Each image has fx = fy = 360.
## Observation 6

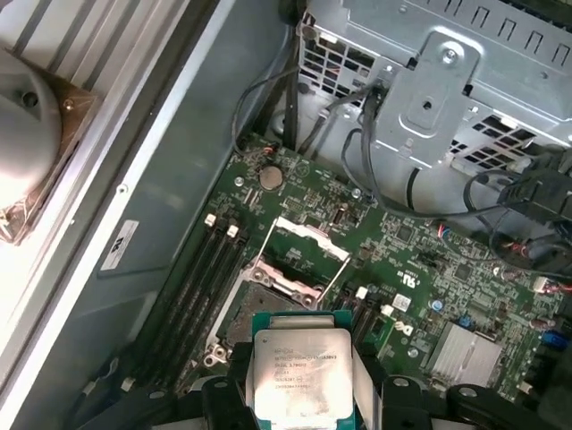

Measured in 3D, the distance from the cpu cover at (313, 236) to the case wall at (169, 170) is 13.8 centimetres.
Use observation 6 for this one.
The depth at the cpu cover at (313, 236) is 30.1 centimetres.
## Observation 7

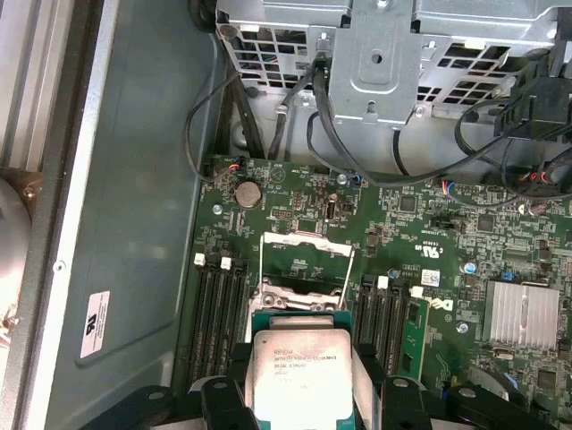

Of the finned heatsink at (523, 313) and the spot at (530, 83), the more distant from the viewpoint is the finned heatsink at (523, 313).
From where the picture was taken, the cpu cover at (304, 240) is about 27.3 centimetres away.
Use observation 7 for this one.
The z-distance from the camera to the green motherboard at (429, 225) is 26.6 centimetres.
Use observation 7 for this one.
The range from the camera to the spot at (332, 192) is 27.6 centimetres.
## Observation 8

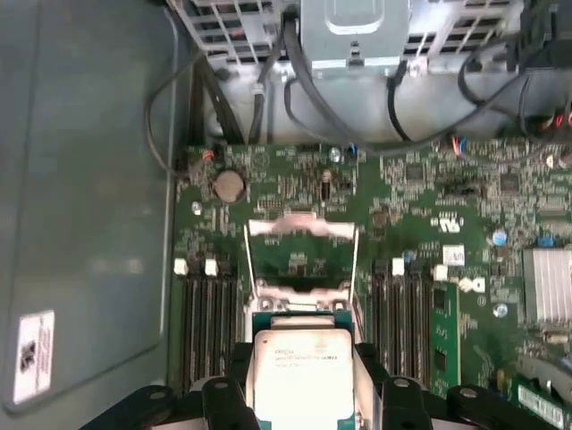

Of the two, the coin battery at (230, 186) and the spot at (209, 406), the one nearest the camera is the spot at (209, 406).
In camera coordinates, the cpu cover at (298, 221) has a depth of 23.2 centimetres.
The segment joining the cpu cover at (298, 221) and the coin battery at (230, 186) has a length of 5.2 centimetres.
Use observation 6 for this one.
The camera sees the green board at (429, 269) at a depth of 29.8 centimetres.
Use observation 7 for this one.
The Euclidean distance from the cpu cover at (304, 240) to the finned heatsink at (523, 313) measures 16.3 centimetres.
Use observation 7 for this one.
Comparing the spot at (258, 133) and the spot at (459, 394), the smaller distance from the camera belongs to the spot at (459, 394).
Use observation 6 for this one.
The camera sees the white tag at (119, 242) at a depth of 19.3 centimetres.
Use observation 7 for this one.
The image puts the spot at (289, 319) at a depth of 16.4 centimetres.
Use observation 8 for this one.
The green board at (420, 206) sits 22.7 centimetres from the camera.
